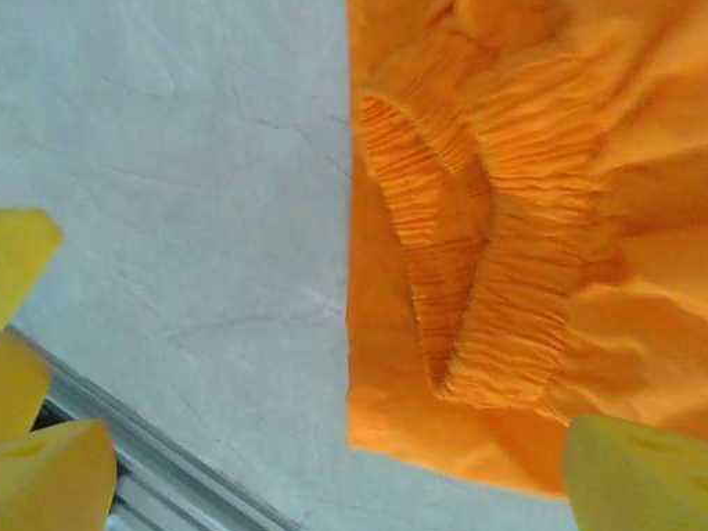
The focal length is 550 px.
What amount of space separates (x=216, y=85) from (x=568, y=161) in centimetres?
19.3

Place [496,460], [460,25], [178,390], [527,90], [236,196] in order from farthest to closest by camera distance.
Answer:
[178,390] → [236,196] → [496,460] → [460,25] → [527,90]

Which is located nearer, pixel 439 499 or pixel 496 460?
pixel 496 460

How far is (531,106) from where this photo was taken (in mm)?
179

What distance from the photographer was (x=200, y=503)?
378 mm

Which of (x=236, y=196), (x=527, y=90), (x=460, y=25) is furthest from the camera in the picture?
(x=236, y=196)

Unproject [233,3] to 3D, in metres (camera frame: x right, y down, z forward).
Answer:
(-0.064, -0.139, 0.279)

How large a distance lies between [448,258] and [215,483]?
23.2cm

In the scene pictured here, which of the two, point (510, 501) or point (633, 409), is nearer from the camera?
point (633, 409)

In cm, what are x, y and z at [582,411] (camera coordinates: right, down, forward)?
(8.7, 5.5, 21.3)

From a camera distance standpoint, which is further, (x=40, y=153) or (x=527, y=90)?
(x=40, y=153)

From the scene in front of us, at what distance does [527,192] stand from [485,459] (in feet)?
0.412

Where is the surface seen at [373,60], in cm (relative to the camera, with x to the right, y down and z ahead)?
(0.9, -9.6, 25.2)

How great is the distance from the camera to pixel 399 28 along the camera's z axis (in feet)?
0.792

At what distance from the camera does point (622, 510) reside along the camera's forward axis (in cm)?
7.9

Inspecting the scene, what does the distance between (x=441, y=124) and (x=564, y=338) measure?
95 mm

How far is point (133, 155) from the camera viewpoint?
327 millimetres

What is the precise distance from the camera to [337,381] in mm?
314

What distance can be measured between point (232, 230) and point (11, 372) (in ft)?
0.693

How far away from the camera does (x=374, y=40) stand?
0.819 ft

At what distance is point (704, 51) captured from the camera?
0.157 m

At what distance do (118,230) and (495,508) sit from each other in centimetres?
27.8

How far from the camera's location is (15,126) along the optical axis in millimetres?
357
